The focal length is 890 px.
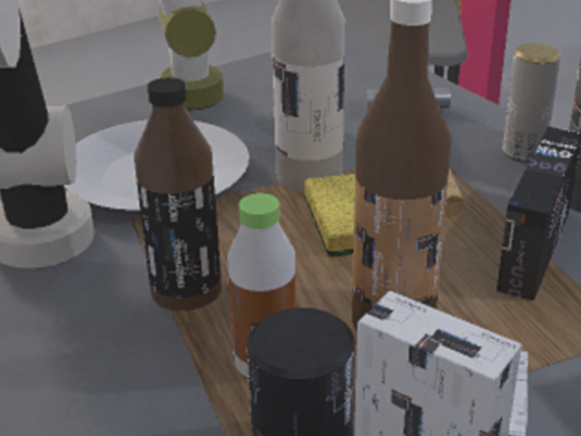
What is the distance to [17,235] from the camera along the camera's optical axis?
2.837 feet

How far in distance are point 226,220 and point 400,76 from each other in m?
0.341

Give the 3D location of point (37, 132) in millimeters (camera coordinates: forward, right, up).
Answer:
(817, -224, 76)

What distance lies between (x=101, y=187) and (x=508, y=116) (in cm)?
47.0

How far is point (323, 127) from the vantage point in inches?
37.26

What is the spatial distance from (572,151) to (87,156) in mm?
539

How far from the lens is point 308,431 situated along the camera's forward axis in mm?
610

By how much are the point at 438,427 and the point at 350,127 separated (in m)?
0.634

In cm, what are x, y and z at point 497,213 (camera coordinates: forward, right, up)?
(94.3, 22.4, 0.5)

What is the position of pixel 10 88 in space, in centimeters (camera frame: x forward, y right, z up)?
(76.4, -23.2, 10.8)

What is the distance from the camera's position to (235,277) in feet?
2.269

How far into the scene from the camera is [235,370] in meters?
0.748

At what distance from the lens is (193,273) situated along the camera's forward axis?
0.797 meters

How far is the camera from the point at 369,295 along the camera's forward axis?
2.456 feet

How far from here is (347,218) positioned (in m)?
0.892

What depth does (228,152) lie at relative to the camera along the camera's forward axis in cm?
103.8
